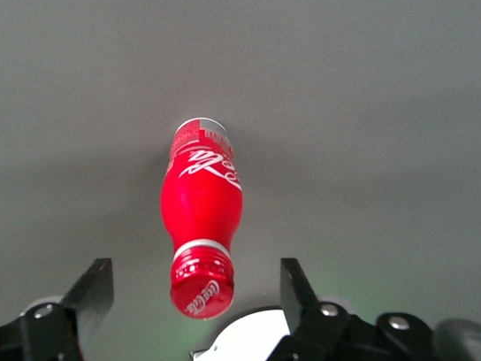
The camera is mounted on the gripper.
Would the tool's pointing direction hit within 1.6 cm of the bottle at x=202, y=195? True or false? false
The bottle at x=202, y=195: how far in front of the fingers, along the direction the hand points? 30 mm
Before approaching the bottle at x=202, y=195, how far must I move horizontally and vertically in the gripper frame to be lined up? right by 4 mm / up by 27 mm
